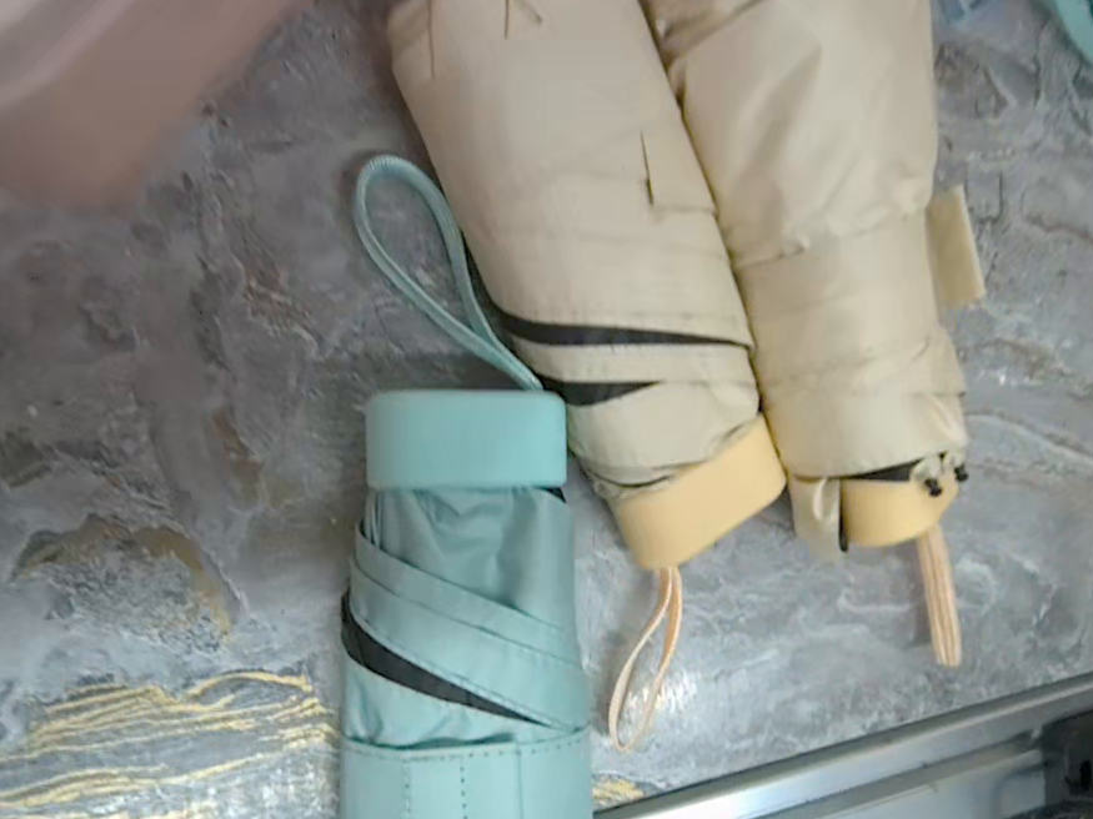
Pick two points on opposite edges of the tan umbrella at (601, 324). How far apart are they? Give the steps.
Actual size ≈ 6.2 cm
Edge pixels: (516, 353), (735, 281)
Size in pixels = √((735 − 516)² + (353 − 281)²) = 231 px
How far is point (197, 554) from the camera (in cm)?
22.4
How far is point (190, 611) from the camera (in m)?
0.23
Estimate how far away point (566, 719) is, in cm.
22.5
